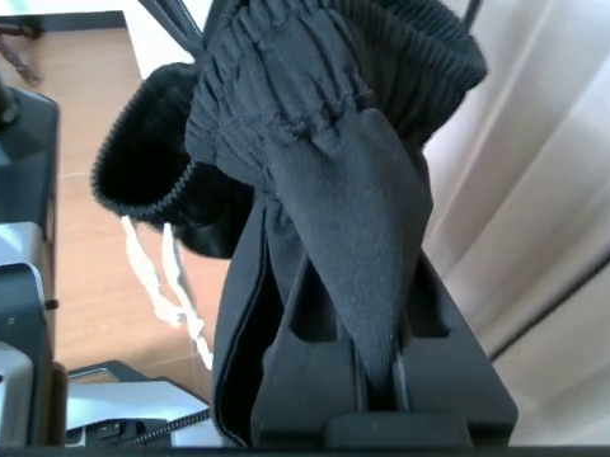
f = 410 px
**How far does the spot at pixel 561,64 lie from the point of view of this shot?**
About 71.4 centimeters.

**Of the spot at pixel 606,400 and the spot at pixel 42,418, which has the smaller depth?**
The spot at pixel 42,418.

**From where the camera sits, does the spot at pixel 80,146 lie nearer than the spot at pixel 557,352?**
No.

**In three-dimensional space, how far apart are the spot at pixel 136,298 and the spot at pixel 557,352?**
About 119.9 centimeters.

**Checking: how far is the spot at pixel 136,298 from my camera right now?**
About 135.2 centimeters.

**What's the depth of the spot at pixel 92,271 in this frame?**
About 140.1 centimeters.

